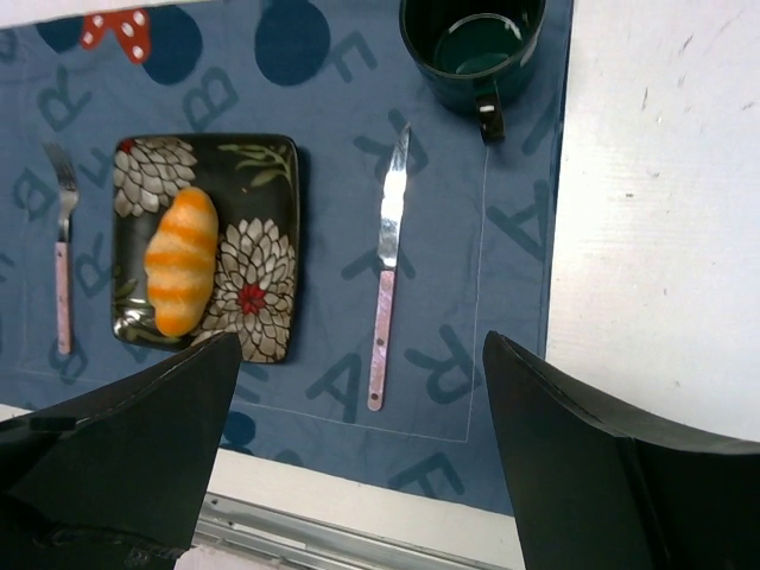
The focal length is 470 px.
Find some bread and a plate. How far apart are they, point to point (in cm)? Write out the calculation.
Bread: pixel (181, 254), depth ≈ 39.4 cm
Plate: pixel (246, 172), depth ≈ 40.3 cm
Difference across the image ≈ 8.9 cm
Depth difference = 40.3 − 39.4 = 0.9 cm
Straight-line distance = √(difference across the image² + depth difference²) = √(8.9² + 0.9²) = 8.9 cm
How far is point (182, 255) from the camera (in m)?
0.394
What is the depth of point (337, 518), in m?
0.407
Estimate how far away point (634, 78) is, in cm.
32.8
